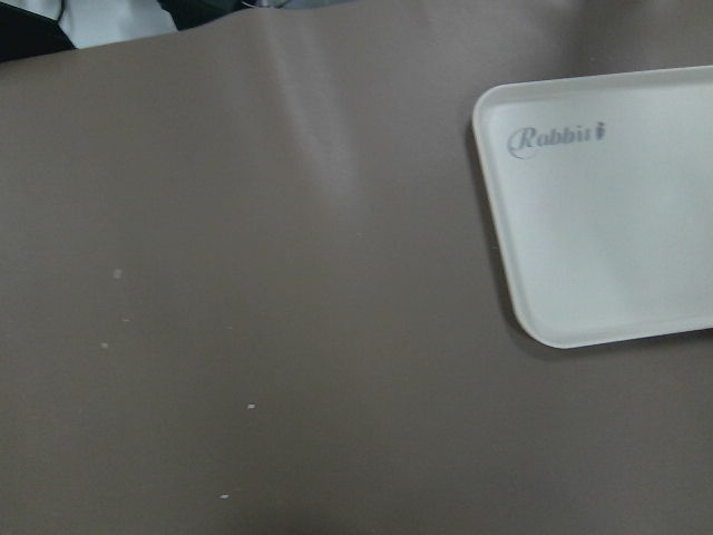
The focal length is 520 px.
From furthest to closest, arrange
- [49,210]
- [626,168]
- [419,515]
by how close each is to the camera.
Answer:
[626,168] > [49,210] > [419,515]

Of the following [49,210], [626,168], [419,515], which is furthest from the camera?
[626,168]

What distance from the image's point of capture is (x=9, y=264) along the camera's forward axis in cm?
39.6

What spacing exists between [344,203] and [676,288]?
0.898 ft

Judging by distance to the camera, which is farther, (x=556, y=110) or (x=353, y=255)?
(x=556, y=110)

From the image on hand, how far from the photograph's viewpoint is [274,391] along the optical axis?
383 millimetres

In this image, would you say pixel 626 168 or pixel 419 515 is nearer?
pixel 419 515

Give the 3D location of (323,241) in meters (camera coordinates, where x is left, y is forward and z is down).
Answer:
(0.026, 0.410, -0.023)

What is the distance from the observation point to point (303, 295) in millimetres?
400

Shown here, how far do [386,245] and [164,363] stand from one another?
0.623ft

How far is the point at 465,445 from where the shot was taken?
1.248 ft

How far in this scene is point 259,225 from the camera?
1.347ft

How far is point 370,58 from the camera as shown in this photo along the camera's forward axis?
0.448 m

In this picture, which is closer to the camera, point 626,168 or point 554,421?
point 554,421

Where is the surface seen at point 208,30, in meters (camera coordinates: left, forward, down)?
(0.128, 0.447, -0.207)

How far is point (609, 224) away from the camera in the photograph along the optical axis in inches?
16.63

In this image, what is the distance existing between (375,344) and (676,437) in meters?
0.236

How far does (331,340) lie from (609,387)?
0.215 m

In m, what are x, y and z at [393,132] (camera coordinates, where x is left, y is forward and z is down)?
(-0.031, 0.433, -0.116)

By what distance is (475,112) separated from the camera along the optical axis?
0.429 metres

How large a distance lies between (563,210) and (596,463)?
0.643ft

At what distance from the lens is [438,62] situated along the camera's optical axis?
450 millimetres

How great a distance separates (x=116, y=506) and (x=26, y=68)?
35.9cm
